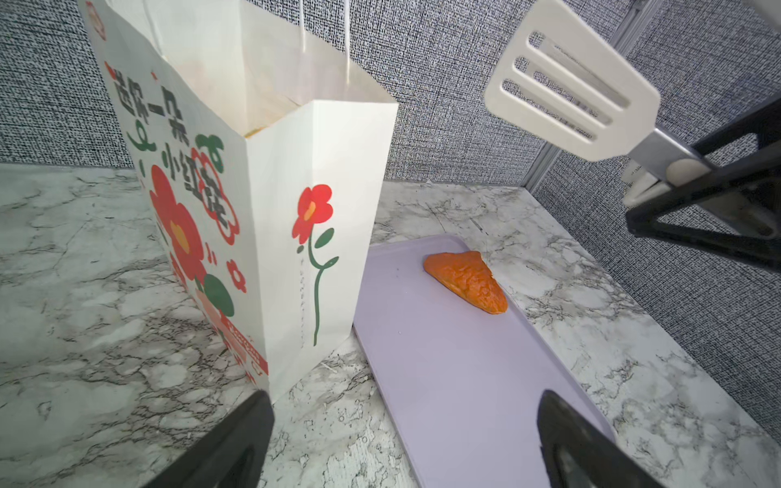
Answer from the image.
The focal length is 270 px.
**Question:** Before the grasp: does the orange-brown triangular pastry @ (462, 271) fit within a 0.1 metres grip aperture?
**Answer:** Yes

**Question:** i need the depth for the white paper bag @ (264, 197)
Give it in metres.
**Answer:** Approx. 0.13 metres

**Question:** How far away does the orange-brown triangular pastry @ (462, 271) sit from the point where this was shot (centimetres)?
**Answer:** Approx. 43 centimetres

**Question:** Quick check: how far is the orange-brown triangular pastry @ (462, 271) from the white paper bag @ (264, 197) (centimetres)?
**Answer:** Approx. 34 centimetres

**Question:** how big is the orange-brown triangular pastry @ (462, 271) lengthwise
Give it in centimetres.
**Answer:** Approx. 13 centimetres

